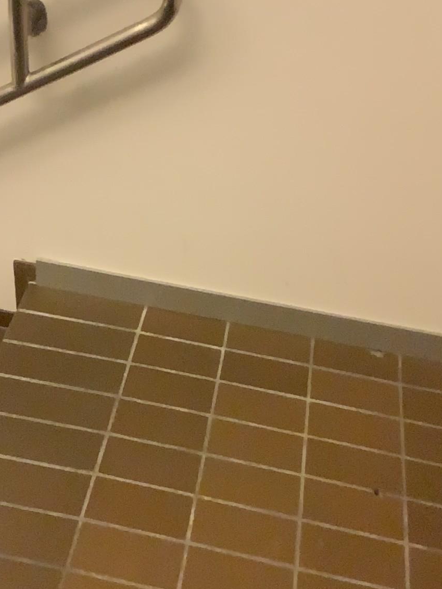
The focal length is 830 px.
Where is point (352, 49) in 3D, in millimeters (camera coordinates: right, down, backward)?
(241, -449, -1537)

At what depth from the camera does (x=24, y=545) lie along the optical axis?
1.50 m

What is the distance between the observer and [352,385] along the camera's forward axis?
1.92 metres

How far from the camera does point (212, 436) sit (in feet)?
5.75

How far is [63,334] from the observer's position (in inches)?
75.9

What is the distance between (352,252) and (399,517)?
57cm

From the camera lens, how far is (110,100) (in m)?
1.67

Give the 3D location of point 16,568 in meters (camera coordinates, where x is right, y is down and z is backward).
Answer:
(-0.37, 0.49, -1.46)

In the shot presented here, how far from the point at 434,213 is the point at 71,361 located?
2.80 ft

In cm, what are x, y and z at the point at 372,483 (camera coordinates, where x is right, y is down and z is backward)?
(31, 39, -172)

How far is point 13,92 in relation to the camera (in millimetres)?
1687

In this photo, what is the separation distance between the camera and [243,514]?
1615 mm

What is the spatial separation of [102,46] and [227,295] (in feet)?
2.21

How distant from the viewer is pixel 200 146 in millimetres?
1723

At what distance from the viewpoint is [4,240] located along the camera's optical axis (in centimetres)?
196

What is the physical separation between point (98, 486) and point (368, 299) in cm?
76

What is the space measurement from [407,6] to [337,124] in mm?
261
